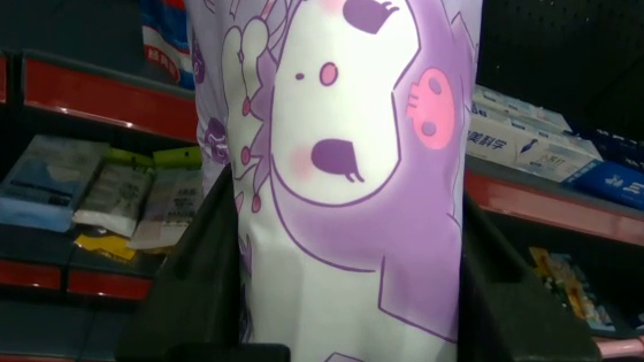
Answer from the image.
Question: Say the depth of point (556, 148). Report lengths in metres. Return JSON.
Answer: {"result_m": 0.504}

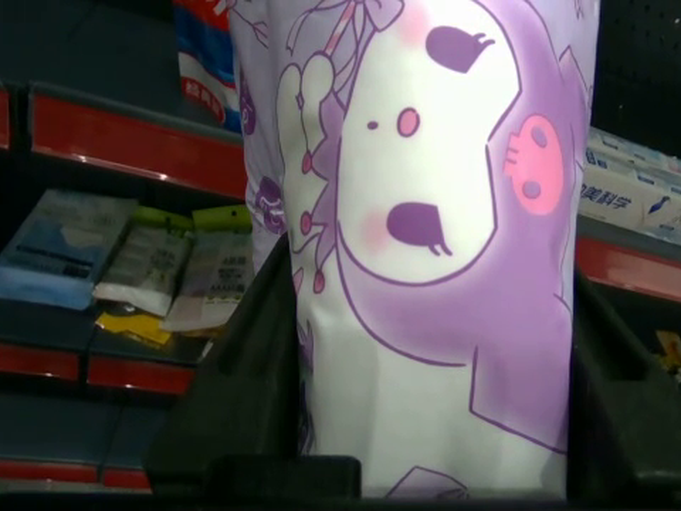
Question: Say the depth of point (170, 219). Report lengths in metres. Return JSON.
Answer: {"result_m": 0.810}

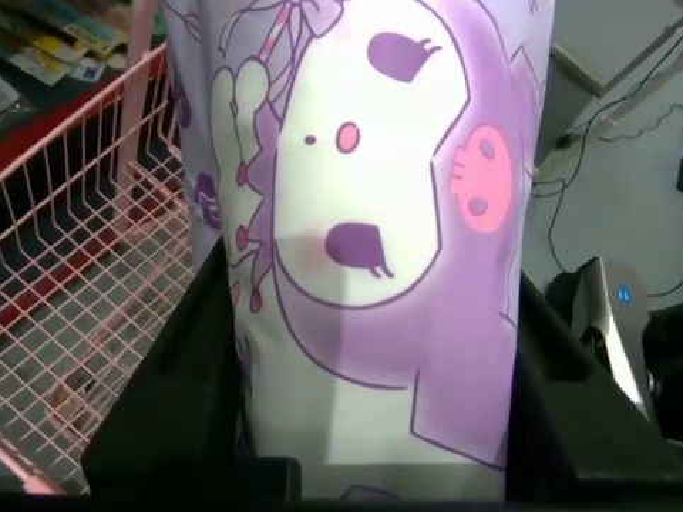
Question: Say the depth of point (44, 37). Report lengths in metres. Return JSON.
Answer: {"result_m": 0.775}

